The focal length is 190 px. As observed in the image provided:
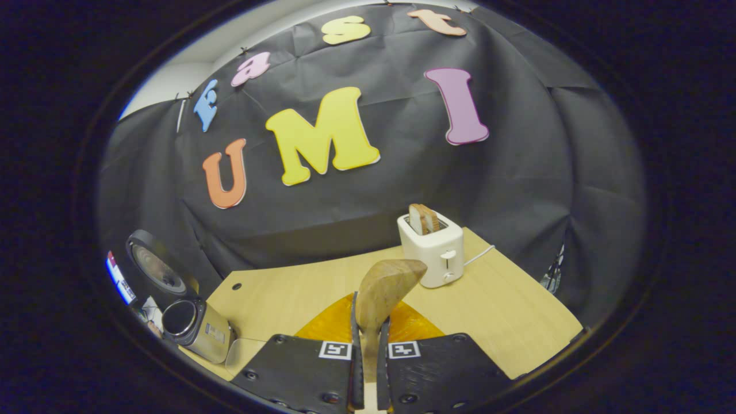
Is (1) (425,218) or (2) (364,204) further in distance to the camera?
(2) (364,204)

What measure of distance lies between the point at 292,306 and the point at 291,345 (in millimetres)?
521

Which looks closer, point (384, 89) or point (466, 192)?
point (384, 89)

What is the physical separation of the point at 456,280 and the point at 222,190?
3.218ft

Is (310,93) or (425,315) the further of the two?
(310,93)

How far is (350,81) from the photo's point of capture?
44.7cm

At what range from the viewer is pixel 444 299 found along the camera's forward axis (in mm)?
397

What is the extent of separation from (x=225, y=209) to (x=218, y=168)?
0.217 metres

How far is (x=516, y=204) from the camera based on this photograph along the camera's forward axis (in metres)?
0.527

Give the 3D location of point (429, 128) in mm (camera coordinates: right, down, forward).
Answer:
(193, -324, 476)

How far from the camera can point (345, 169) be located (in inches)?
22.66

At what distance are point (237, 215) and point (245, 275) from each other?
12.75 inches

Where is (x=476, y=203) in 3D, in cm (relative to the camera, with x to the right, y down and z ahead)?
(39.4, -8.4, 58.3)

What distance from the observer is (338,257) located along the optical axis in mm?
735

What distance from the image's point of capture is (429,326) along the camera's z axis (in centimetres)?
8.8

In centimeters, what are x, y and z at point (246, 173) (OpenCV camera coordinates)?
(-47.7, -22.9, 62.6)

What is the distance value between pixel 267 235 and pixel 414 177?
612 millimetres

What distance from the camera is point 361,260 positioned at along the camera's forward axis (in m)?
0.670

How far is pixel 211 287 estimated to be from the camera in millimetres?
815

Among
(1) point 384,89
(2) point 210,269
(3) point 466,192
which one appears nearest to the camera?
(1) point 384,89

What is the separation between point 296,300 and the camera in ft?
1.701

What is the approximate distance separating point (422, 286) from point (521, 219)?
0.487 meters

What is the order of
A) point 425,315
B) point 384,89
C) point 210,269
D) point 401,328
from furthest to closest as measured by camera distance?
point 210,269
point 384,89
point 425,315
point 401,328
